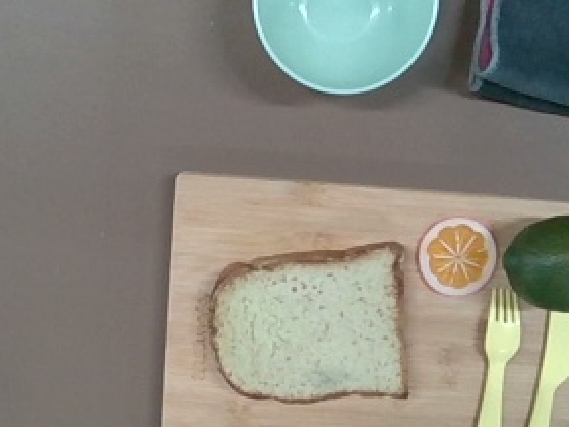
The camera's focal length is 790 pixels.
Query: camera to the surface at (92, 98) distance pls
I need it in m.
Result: About 0.568 m.
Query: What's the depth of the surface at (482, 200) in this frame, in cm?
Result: About 57.8 cm.
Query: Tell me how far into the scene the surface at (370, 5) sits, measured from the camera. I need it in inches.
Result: About 21.5 in.
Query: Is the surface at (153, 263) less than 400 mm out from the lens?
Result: No.
